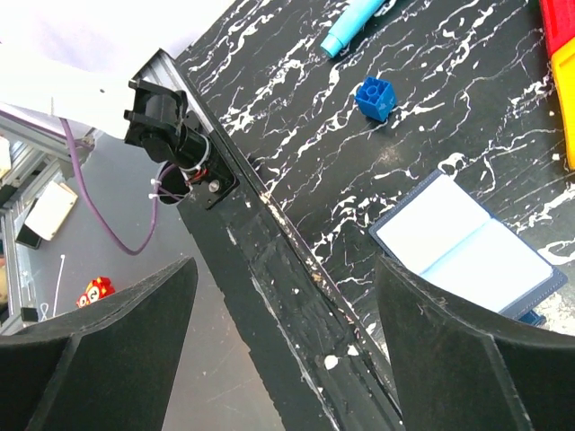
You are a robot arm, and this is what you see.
(1) From the camera's point of view, which way should the gripper move to reach the small blue cube at pixel (375, 99), right or left?
Solution: right
(2) Which way should the gripper drift, left or right, to steer clear of the small blue cube at pixel (375, 99)?
Solution: left
